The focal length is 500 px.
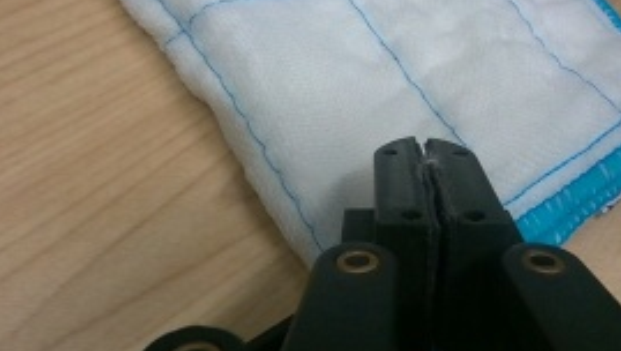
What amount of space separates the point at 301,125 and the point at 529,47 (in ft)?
0.256

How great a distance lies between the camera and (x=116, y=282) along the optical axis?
0.101m

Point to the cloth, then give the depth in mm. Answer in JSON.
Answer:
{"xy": [405, 17], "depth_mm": 137}

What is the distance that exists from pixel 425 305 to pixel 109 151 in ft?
0.250

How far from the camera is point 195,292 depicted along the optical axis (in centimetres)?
10.1

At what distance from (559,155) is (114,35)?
114 millimetres

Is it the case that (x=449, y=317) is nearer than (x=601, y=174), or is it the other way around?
(x=449, y=317)

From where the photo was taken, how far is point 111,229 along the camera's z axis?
106 mm

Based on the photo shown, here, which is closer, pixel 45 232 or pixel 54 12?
pixel 45 232

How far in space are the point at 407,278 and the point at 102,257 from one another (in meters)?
0.061

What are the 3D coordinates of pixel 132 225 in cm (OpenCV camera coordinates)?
(-3.5, 1.0, 10.7)

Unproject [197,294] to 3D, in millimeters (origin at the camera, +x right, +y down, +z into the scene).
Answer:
(-21, 23, 101)

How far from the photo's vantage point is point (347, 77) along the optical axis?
0.117 metres

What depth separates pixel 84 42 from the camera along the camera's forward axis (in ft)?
0.423

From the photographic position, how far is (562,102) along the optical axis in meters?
0.125

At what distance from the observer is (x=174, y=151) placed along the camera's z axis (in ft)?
0.381

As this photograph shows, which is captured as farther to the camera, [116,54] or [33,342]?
[116,54]

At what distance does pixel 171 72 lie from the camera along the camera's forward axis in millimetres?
123
